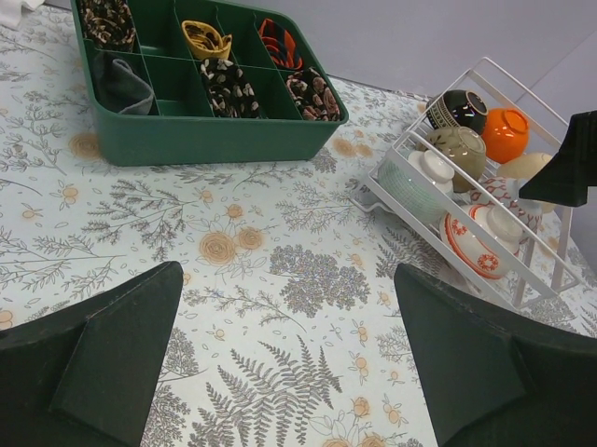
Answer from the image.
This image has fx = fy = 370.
Q: How distant is pixel (19, 416) from pixel (443, 85), in cm? Format: JSON
A: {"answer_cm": 89.8}
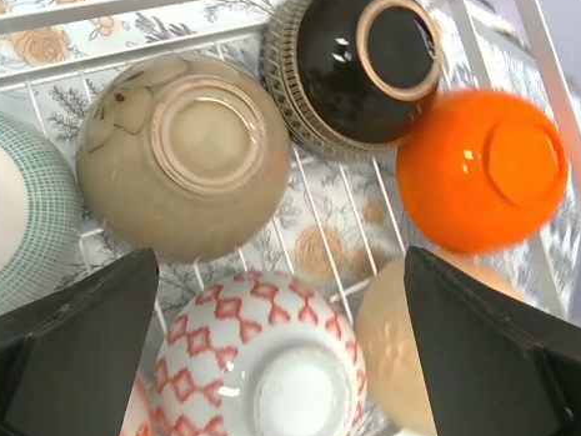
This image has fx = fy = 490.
Q: How distant is pixel (471, 139) from pixel (455, 320), in cm? Format: JSON
A: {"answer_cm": 20.4}
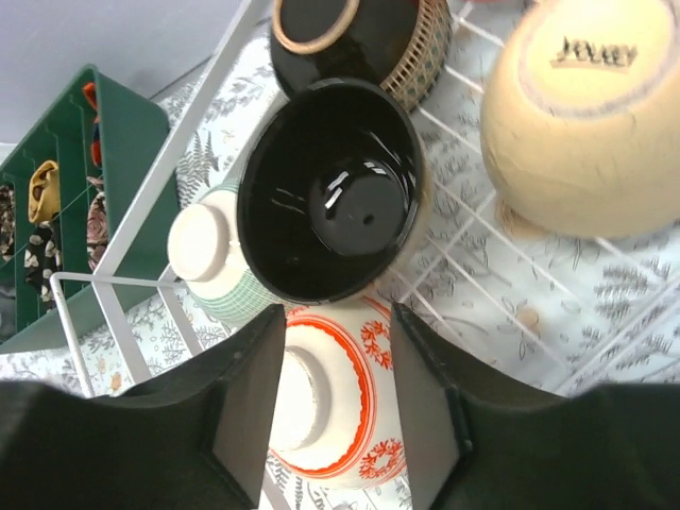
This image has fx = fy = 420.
Q: How distant is pixel (555, 113) from pixel (181, 239), in cm? Format: JSON
A: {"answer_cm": 21.4}
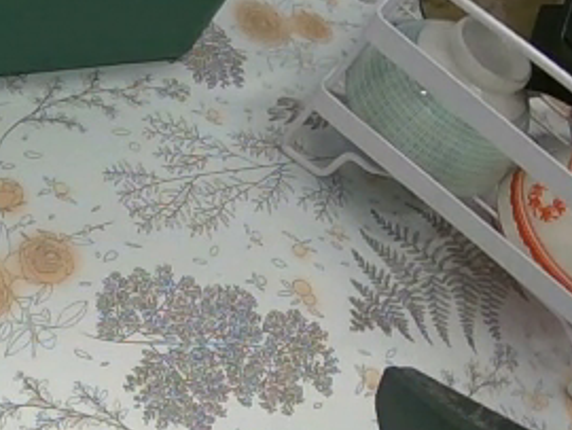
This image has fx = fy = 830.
Q: How distant is pixel (420, 77) from pixel (30, 183), in cm? Format: JSON
A: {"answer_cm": 20.3}
